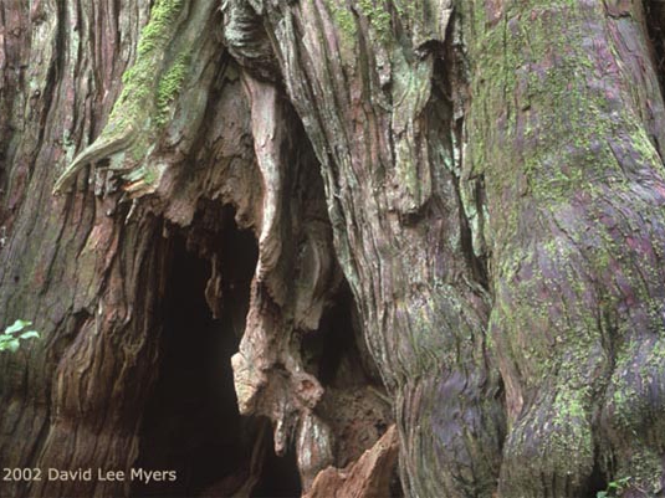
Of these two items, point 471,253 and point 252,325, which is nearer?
point 471,253

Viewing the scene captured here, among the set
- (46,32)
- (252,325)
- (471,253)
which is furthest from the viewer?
(46,32)

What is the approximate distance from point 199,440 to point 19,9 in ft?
11.5

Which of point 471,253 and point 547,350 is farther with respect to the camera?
point 471,253

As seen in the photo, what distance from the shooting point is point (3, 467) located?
16.3 feet

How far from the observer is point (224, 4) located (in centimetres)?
479

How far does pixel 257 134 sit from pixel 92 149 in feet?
3.04

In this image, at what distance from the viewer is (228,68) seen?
5.06 meters

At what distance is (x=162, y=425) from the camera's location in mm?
6150

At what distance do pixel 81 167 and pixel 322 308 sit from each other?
5.16 ft

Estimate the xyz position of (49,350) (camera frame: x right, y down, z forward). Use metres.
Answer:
(-1.74, 0.62, 5.01)

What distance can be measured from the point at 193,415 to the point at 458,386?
3622 mm

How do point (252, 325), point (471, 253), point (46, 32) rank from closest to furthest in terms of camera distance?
point (471, 253) → point (252, 325) → point (46, 32)

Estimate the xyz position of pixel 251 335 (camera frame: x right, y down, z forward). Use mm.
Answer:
(-450, 485, 4560)

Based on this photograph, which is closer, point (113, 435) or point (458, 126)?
point (458, 126)

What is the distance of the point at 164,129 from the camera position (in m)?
4.75

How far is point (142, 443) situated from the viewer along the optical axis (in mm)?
5954

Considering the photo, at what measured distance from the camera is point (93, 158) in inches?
178

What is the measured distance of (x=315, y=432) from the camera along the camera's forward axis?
447cm

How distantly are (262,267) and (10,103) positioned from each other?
7.99ft

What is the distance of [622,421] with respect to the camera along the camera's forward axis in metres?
2.44

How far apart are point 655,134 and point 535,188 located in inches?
22.9

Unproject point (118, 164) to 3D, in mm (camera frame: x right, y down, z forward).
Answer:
(-1200, -474, 4587)
